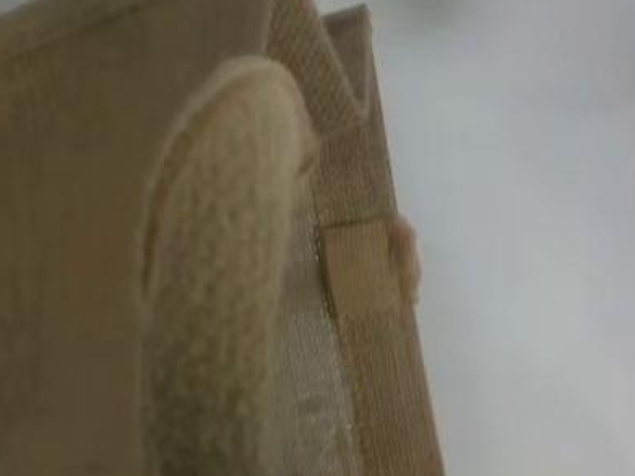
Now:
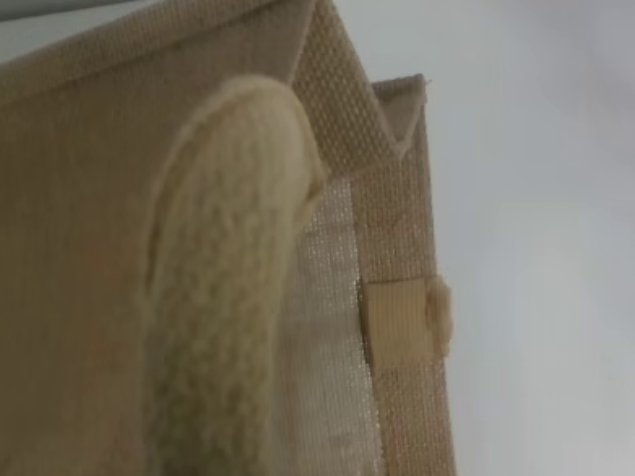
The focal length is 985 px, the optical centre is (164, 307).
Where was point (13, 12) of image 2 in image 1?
out of view
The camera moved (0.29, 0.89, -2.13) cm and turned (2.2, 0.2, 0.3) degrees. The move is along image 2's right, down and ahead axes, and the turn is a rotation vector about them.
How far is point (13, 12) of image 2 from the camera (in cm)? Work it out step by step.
Match in image 1: out of view, so can't triangulate
Depth ≈ 55.8 cm
